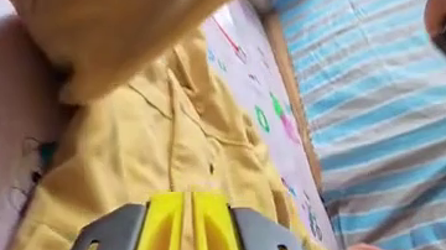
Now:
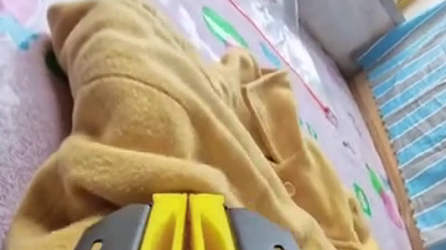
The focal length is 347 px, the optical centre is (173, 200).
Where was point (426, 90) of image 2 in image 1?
[329, 34]
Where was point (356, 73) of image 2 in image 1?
[270, 13]
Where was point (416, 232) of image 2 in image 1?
[311, 148]
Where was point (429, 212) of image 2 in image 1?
[321, 132]
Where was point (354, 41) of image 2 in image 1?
out of view
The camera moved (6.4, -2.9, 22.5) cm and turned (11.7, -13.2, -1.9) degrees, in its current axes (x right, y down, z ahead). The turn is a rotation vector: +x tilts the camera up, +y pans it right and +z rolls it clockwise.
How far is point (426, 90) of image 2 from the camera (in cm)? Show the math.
Match in image 1: (329, 34)
Lens distortion: too large to triangulate
Estimated depth ~ 117.8 cm
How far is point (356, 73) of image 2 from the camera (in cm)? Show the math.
Match in image 1: (270, 13)
Lens distortion: too large to triangulate
Estimated depth ~ 163.9 cm
